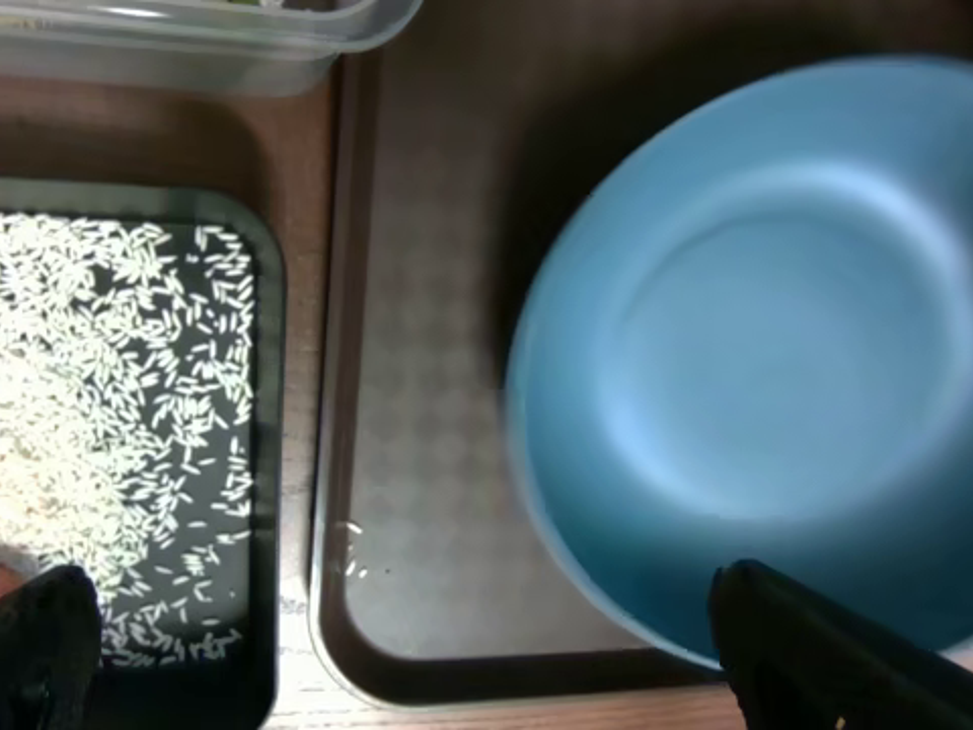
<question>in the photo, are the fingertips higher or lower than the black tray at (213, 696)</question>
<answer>higher</answer>
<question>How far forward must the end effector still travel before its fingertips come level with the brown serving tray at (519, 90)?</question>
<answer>19.3 cm</answer>
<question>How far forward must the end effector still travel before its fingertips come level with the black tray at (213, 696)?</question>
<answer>9.6 cm</answer>
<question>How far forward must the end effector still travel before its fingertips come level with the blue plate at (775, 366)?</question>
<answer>18.3 cm</answer>
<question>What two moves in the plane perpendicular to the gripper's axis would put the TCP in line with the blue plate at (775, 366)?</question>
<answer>16.2 cm right and 5.2 cm down</answer>
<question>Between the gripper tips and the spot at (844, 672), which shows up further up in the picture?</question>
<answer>the gripper tips</answer>
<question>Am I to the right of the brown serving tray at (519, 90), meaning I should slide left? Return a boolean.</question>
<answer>false</answer>
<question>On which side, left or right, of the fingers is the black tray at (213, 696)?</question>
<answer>left</answer>
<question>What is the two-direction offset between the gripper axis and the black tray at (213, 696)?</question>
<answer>7.0 cm left and 14.9 cm down</answer>
